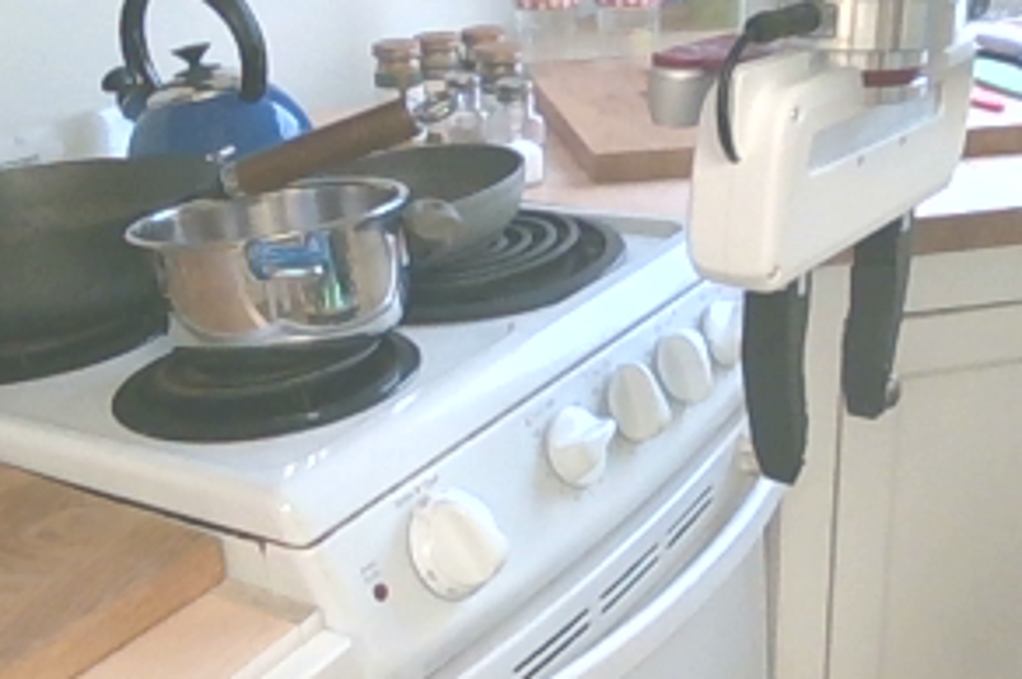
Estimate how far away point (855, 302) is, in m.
0.639
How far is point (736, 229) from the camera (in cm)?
50.1
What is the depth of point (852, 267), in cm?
63.4
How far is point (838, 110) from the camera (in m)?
0.525
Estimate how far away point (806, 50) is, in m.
0.525
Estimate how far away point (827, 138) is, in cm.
52.8
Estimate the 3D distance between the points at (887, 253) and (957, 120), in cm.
7.1
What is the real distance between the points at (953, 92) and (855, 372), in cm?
13.5
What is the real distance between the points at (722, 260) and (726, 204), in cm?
2.1
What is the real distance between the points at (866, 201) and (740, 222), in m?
0.089
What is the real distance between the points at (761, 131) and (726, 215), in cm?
3.3
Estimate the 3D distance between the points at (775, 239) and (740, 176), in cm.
2.6
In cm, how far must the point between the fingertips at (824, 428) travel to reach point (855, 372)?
4.2
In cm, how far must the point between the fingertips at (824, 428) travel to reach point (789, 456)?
5.0
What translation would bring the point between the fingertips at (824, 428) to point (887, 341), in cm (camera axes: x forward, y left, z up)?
1.3, -3.1, 4.0
